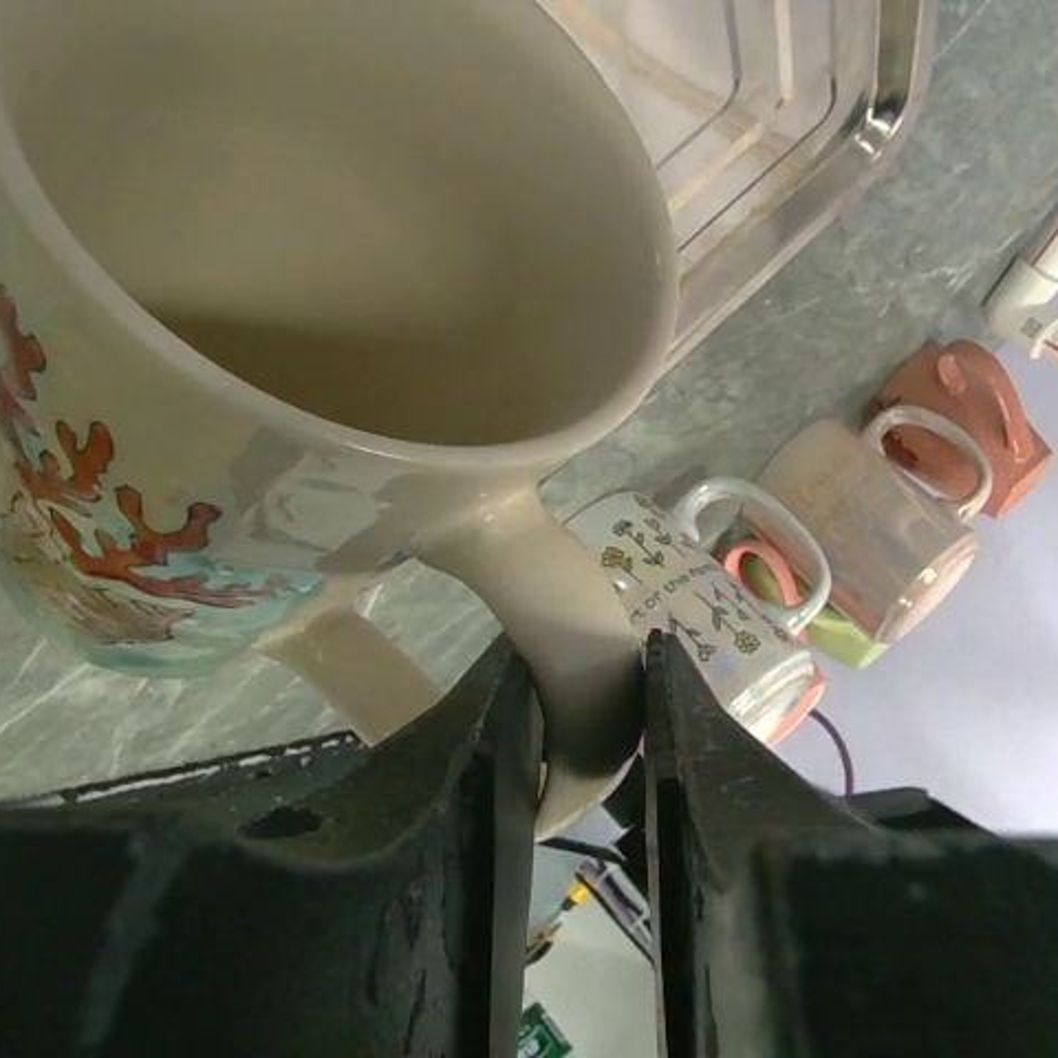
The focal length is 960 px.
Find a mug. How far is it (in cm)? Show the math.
Position in the image: (895, 534)
Edges: (807, 425), (958, 577)
Size in pixels = √((958 - 807)² + (577 - 425)²) = 214 px
True size ≈ 12.2 cm
Distance from the camera = focal length · true size / size in pixels = 960 · 12.2 / 214 = 54.7 cm
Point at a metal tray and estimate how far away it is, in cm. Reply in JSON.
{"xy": [765, 87], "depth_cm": 31.8}
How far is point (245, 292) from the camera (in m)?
0.166
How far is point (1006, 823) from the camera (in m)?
0.789
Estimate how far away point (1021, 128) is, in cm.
49.1
